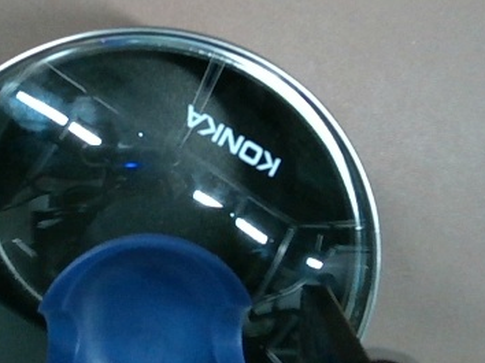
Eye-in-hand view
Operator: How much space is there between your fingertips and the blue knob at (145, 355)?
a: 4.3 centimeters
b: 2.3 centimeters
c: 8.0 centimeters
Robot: b
